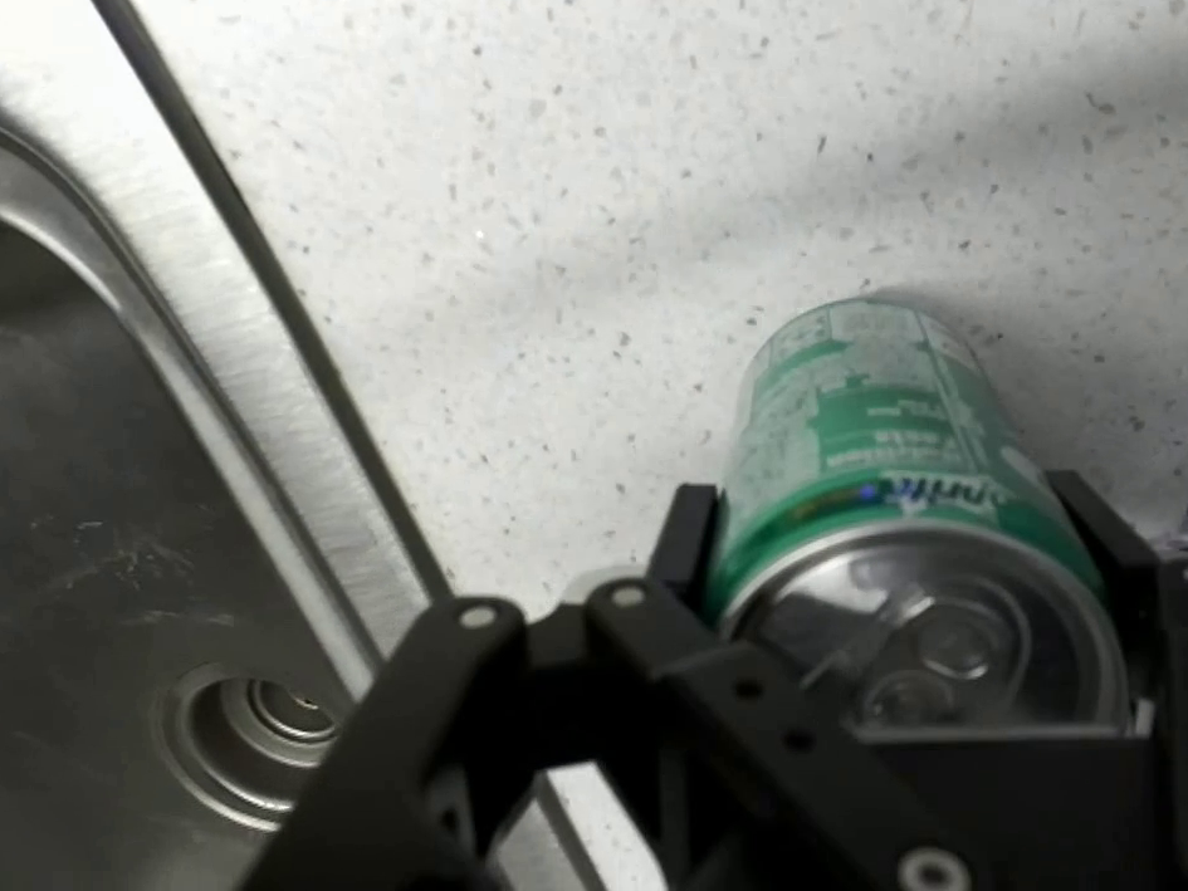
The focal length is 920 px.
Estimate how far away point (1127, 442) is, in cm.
22.3
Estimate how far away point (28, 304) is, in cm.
36.2
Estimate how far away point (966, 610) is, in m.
0.122
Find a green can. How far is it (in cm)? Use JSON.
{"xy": [905, 572], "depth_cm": 12.1}
